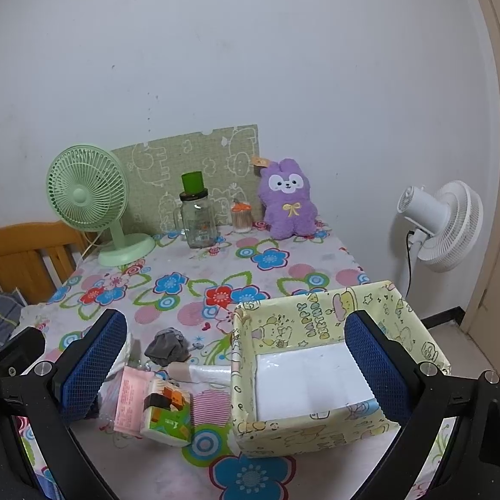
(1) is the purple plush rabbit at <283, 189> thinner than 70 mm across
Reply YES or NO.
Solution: NO
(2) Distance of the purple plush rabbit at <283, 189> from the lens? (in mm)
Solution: 649 mm
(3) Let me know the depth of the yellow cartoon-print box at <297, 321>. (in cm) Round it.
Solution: 30 cm
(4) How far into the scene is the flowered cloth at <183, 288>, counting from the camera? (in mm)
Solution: 515 mm
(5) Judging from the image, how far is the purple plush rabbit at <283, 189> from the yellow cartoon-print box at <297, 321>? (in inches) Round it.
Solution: 16 in
